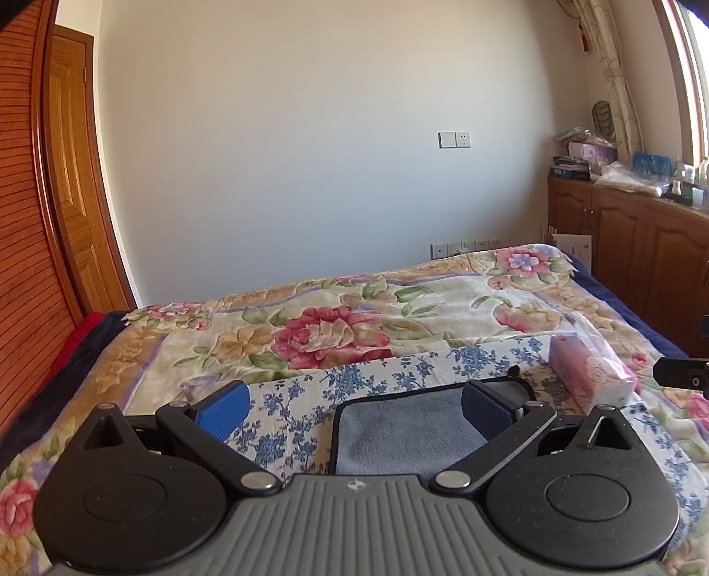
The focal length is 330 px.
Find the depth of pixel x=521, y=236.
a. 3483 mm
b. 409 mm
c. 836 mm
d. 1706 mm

d

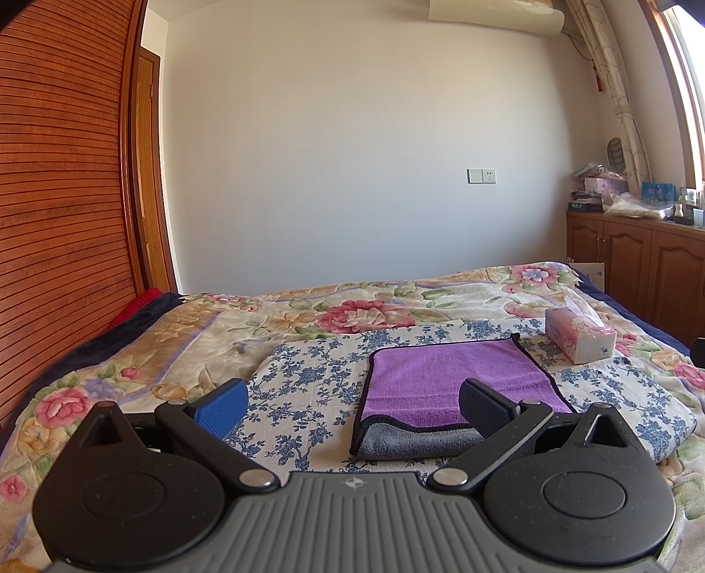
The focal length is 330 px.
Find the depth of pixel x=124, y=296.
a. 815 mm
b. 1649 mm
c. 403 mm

a

